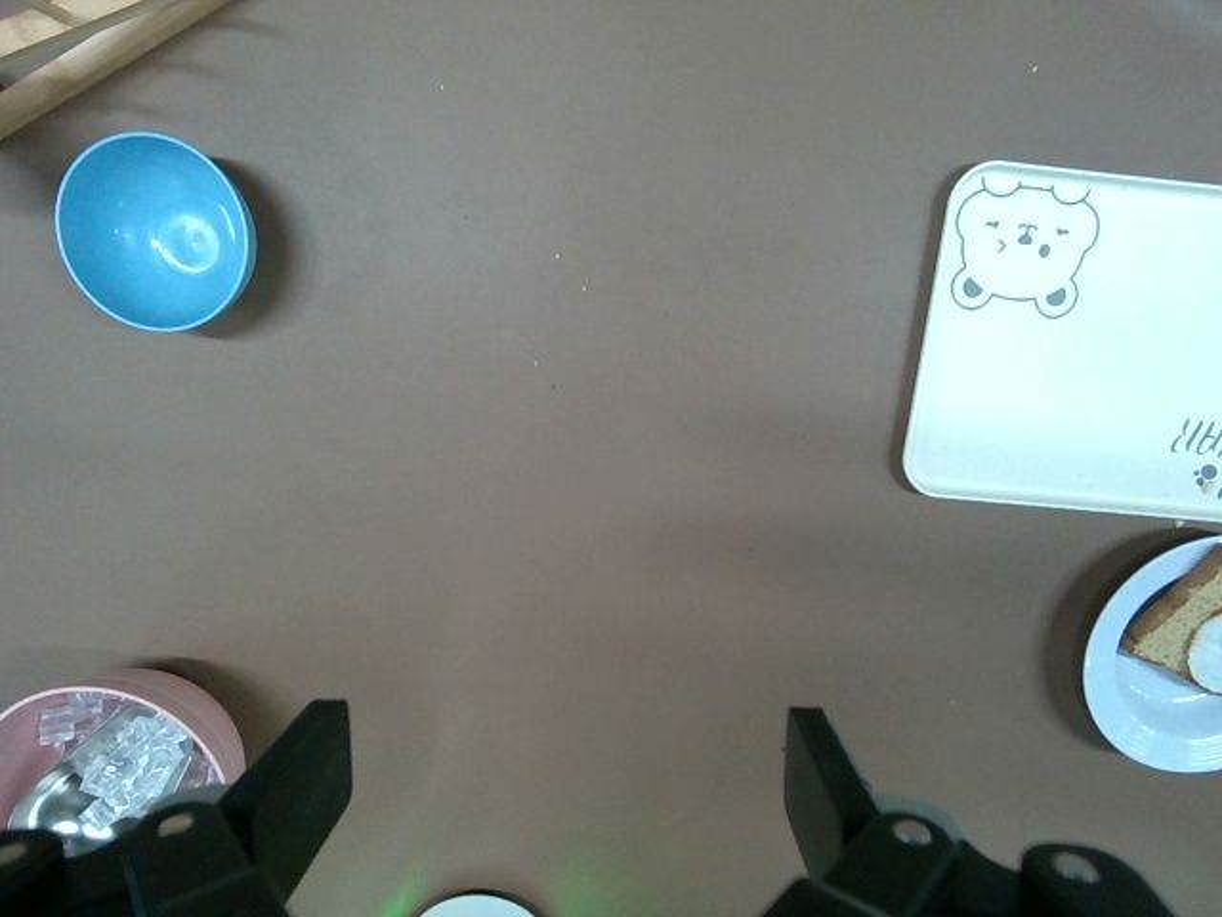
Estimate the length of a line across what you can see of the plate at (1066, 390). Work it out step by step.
Real size ≈ 26.9 cm
Edges: (1060, 506), (1091, 173)
Size in the image = √((1091 − 1060)² + (506 − 173)²) = 334 px
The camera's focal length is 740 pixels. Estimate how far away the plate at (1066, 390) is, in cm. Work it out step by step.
Depth = focal length × real size ÷ size in the image = 740 × 26.9 ÷ 334 = 59.6 cm
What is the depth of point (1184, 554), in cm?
60.9
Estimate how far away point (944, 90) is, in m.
0.560
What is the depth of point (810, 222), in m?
0.578
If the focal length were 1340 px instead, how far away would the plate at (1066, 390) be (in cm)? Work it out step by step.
Depth = focal length × real size ÷ size in the image = 1340 × 26.9 ÷ 334 = 107.9 cm
